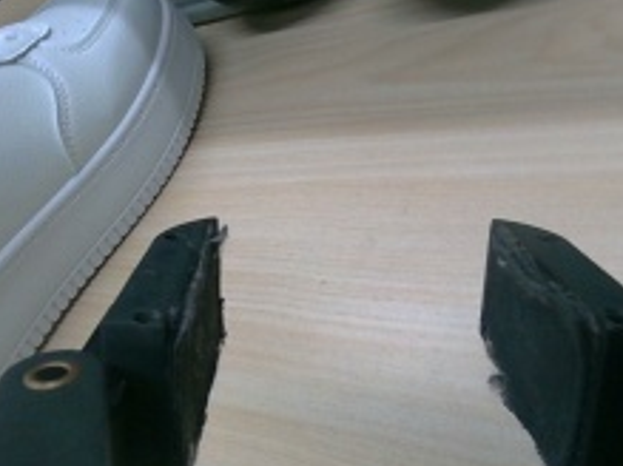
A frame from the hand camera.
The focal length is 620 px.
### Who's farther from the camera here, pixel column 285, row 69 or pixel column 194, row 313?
pixel column 285, row 69

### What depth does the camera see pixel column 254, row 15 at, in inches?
12.6

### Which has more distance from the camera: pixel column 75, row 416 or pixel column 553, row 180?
pixel column 553, row 180

